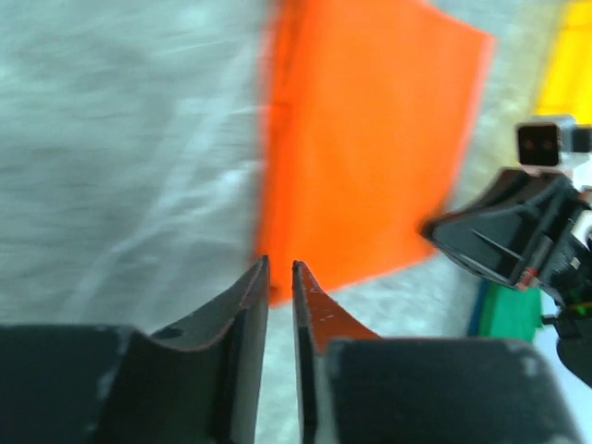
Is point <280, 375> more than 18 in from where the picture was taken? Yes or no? no
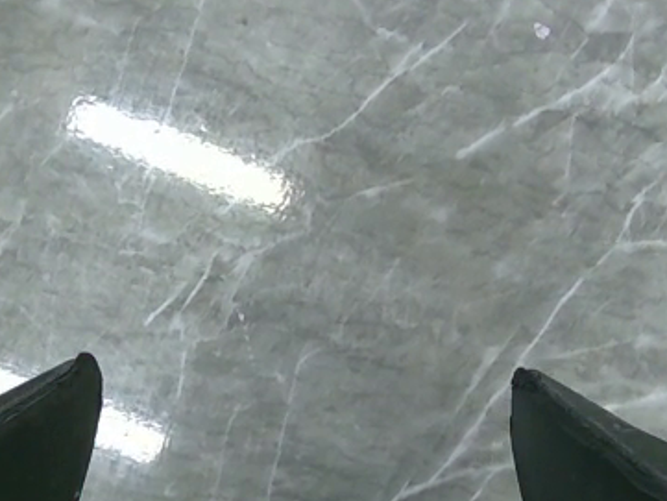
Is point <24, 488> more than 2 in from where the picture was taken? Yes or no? yes
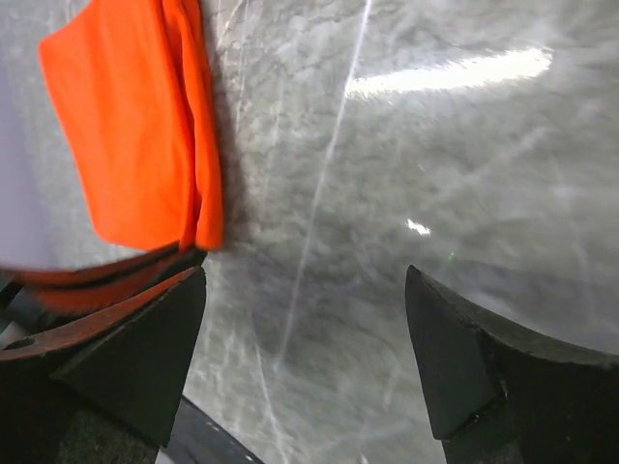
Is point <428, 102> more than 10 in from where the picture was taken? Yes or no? no
